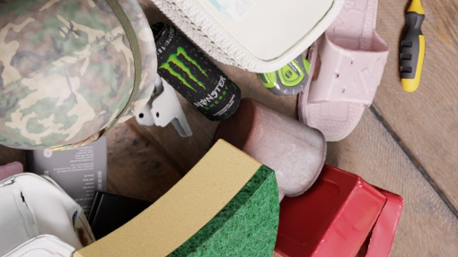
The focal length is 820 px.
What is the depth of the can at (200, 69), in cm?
94.2
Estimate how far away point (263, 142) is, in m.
0.93
